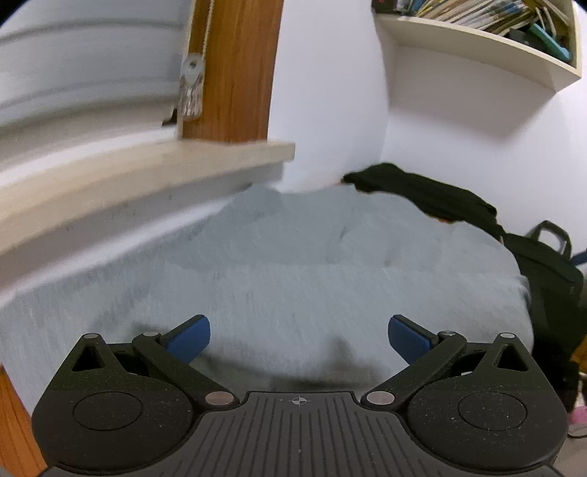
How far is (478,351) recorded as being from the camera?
0.254 feet

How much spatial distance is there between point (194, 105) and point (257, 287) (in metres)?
0.259

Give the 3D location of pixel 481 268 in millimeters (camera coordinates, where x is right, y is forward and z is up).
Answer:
(274, 344, -31)

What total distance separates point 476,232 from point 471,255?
9.8 centimetres

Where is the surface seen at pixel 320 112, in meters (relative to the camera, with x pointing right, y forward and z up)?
(0.042, 0.505, 0.273)

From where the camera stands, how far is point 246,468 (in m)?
0.037

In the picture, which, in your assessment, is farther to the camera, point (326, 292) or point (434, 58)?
point (434, 58)

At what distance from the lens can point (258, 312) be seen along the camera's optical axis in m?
0.229

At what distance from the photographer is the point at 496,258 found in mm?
368

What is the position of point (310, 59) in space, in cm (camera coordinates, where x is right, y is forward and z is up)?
(2.0, 41.9, 34.9)

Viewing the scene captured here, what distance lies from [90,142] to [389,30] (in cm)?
75.8

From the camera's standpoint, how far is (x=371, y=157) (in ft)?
2.576

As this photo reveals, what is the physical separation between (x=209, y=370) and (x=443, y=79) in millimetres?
918

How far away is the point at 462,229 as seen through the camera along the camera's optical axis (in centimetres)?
45.5

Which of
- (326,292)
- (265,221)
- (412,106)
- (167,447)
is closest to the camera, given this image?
(167,447)

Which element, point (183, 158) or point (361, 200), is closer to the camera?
point (183, 158)

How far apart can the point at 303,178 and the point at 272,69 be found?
0.240m

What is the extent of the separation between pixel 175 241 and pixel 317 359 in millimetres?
221

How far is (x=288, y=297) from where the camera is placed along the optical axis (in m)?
0.251

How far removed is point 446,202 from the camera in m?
0.579

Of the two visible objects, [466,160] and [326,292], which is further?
[466,160]

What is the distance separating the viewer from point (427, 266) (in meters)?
0.333

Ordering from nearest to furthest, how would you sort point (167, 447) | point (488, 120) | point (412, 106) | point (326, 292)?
1. point (167, 447)
2. point (326, 292)
3. point (488, 120)
4. point (412, 106)
